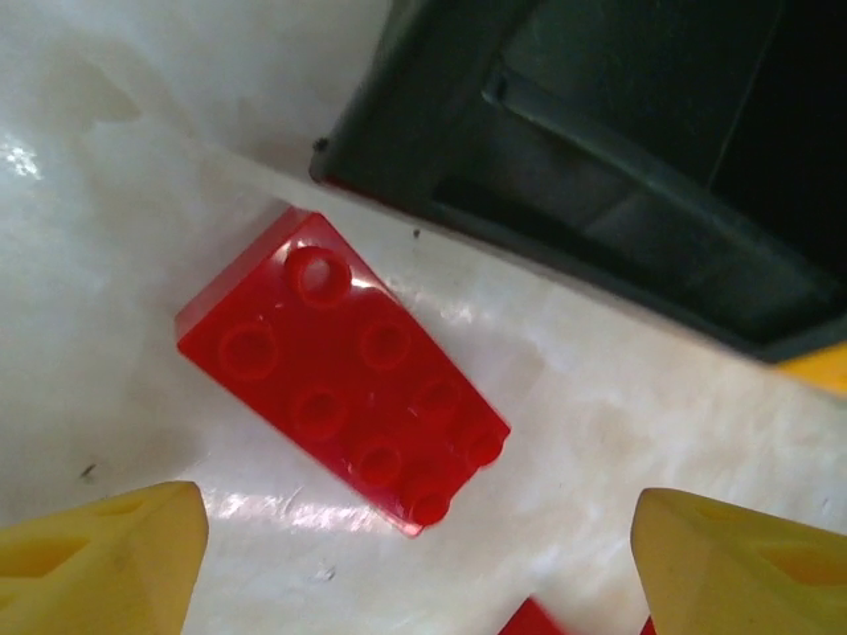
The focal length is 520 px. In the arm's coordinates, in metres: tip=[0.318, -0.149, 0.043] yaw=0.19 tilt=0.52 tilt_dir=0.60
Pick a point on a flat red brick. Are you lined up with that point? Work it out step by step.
Flat red brick: pixel (346, 386)
Spot straight below the gripper: (398, 487)
Gap right in the image ≈ -0.009 m
Gap up in the image ≈ 0.022 m
Image right, in the arm's axes = (cos(yaw), sin(yaw)) = (cos(0.19), sin(0.19)) = (0.982, 0.189)
Image up, in the arm's axes = (-sin(yaw), cos(yaw)) = (-0.189, 0.982)
Move = gap right × image right + gap up × image up = -0.009 × (0.982, 0.189) + 0.022 × (-0.189, 0.982) = (-0.013, 0.020) m
Goal = tip + move = (0.318, -0.149) + (-0.013, 0.020) = (0.305, -0.129) m
Distance to move = √((-0.013)² + 0.020²) = 0.024 m
Lined up (within 0.02 m)? 0.024 ≥ 0.02, so no
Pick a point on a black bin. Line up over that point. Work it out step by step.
Black bin: pixel (624, 172)
Spot straight below the gripper: (398, 487)
Gap right in the image ≈ 0.026 m
Gap up in the image ≈ 0.059 m
Image right, in the arm's axes = (cos(yaw), sin(yaw)) = (cos(0.19), sin(0.19)) = (0.982, 0.189)
Image up, in the arm's axes = (-sin(yaw), cos(yaw)) = (-0.189, 0.982)
Move = gap right × image right + gap up × image up = 0.026 × (0.982, 0.189) + 0.059 × (-0.189, 0.982) = (0.014, 0.063) m
Goal = tip + move = (0.318, -0.149) + (0.014, 0.063) = (0.332, -0.086) m
Distance to move = √(0.014² + 0.063²) = 0.065 m
Lined up to begin with (within 0.02 m)? 0.065 ≥ 0.02, so no
